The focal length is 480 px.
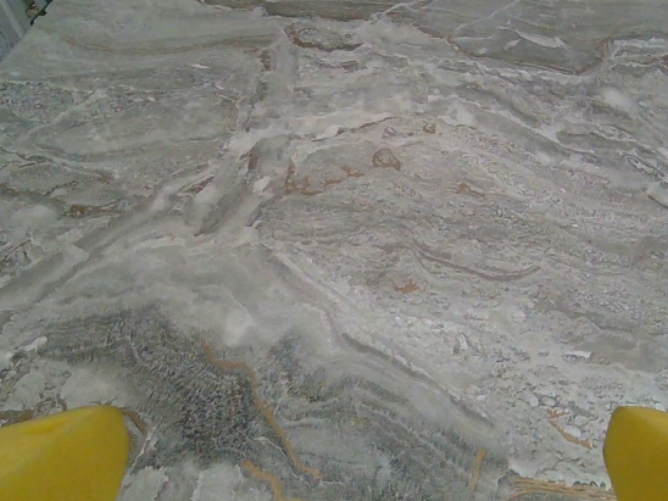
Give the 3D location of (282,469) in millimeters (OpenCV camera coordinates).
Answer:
(-16, 68, 148)

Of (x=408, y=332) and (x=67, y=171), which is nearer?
(x=408, y=332)

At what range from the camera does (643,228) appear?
201 millimetres

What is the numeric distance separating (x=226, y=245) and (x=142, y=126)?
10.1cm

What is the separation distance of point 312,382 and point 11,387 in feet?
0.342

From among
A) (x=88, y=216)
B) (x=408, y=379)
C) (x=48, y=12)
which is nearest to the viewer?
(x=408, y=379)

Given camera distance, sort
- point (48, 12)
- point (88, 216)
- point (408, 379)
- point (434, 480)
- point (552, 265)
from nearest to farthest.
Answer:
1. point (434, 480)
2. point (408, 379)
3. point (552, 265)
4. point (88, 216)
5. point (48, 12)

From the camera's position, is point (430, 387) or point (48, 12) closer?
point (430, 387)

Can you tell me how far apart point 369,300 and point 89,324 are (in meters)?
0.106

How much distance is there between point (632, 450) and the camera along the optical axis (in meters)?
0.084

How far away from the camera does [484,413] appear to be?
15.5 cm

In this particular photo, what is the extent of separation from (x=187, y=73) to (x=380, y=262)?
180 mm

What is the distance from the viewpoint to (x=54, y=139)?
0.833 feet

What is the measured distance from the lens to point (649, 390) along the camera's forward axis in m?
0.157

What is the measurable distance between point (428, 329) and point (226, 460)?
82 millimetres

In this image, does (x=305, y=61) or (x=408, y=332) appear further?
(x=305, y=61)

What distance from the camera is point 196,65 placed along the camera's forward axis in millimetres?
295

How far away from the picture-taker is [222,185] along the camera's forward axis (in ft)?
0.744

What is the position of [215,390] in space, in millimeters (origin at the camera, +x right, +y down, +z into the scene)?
(-40, 48, 165)

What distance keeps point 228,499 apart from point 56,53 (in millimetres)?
296

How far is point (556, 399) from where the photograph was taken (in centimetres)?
15.7

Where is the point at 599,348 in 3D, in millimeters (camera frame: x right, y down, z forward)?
(96, 35, 168)

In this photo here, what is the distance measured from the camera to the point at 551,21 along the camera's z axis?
1.037 feet
